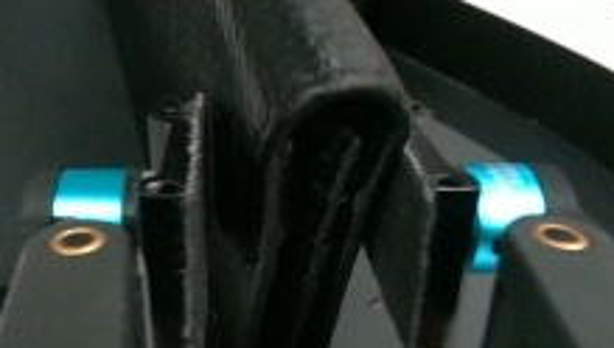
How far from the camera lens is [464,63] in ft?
0.686

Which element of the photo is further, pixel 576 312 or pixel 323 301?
pixel 323 301

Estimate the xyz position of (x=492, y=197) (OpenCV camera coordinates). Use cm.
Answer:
(2.6, 0.3, 9.0)

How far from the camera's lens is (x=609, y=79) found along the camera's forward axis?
184 millimetres

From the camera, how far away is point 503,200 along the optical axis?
0.090 m

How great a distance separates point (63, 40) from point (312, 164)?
6.43 inches

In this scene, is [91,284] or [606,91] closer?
[91,284]

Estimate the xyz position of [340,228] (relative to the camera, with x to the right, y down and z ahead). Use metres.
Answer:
(0.005, 0.009, 0.096)

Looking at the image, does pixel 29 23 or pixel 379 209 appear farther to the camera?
pixel 29 23

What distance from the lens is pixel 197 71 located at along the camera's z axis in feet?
0.400

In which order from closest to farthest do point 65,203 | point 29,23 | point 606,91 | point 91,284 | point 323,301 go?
1. point 91,284
2. point 65,203
3. point 323,301
4. point 606,91
5. point 29,23

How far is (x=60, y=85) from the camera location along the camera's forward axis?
202 mm

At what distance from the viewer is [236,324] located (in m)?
0.104

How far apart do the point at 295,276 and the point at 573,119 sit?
0.427 feet

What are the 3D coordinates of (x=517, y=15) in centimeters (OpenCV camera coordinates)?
(9.2, -7.0, 28.3)

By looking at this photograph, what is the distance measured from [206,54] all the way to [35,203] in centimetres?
4.5

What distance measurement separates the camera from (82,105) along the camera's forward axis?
0.197 m

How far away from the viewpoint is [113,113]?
19.6 centimetres

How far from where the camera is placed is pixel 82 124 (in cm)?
19.1

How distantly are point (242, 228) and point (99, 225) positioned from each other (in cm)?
2.8

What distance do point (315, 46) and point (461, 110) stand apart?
0.130 meters

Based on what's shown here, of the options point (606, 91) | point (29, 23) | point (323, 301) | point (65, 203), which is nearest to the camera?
point (65, 203)
